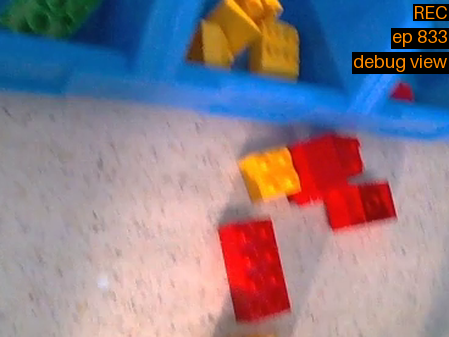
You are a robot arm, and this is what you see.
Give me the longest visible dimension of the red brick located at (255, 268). Approximately 0.061 meters.
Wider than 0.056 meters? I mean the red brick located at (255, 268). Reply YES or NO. NO.
